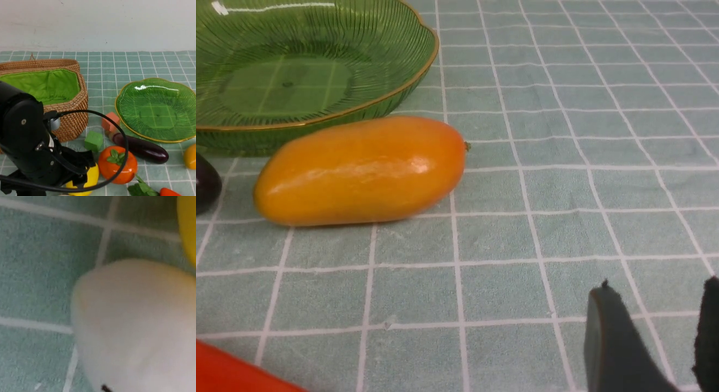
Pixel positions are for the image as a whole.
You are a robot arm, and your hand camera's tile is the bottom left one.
Prompt: I'd like to know how much farther pixel (65, 339) is than pixel (154, 360) from where the camera is. (Unit: m) Roughly is fine.
Response: 0.04

Prompt: Let me know the depth of pixel (2, 252). (Unit: m) Roughly is fine.
Response: 0.18

Prompt: For this image, is pixel (12, 297) less than 0.4 metres away from the camera?
Response: Yes.

